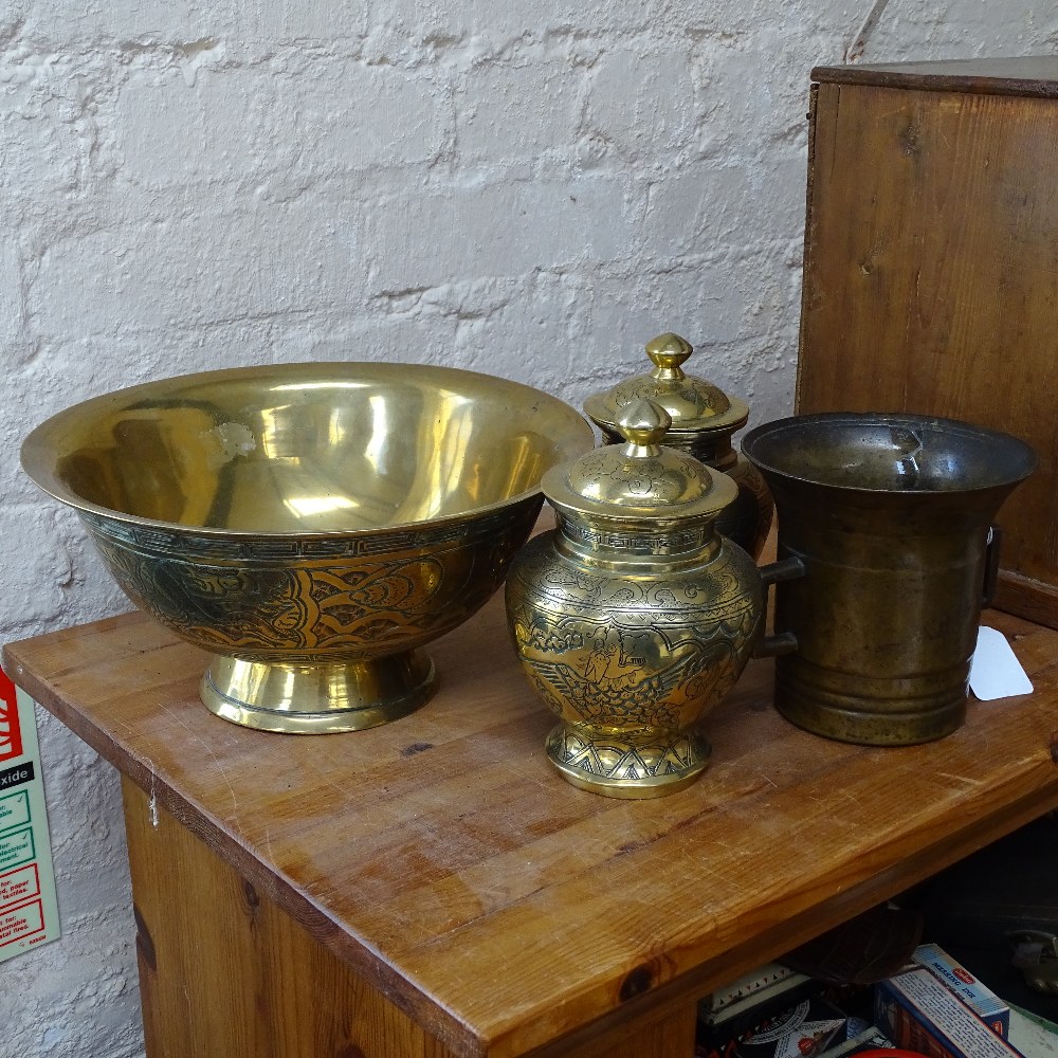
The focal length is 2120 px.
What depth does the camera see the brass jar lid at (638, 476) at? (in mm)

847

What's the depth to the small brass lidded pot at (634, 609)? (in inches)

33.0

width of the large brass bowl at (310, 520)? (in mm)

225

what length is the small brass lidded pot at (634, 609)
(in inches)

6.3

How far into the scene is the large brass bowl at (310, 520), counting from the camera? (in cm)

101.1

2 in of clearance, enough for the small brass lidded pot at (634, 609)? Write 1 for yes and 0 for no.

0

